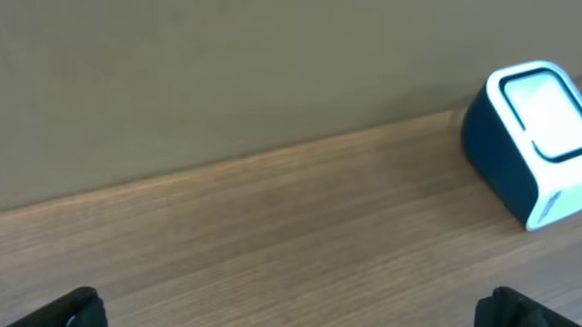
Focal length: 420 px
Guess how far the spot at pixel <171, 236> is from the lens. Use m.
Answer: about 0.339 m
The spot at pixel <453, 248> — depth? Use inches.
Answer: about 13.5 in
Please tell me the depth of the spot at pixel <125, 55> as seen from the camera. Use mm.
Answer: about 289 mm
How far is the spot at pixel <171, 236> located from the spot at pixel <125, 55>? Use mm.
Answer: about 143 mm
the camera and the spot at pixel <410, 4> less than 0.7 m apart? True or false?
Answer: true
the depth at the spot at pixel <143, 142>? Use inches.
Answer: about 13.8 in
